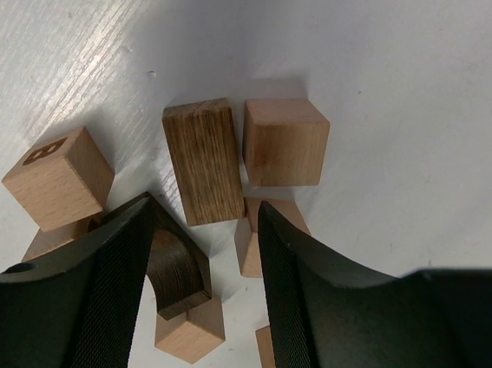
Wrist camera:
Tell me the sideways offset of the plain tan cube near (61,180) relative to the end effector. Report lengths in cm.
Left 5.7 centimeters.
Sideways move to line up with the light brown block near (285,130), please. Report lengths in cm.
Right 3.2 centimeters.
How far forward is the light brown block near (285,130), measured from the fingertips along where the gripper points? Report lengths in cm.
Approximately 1.5 centimeters.
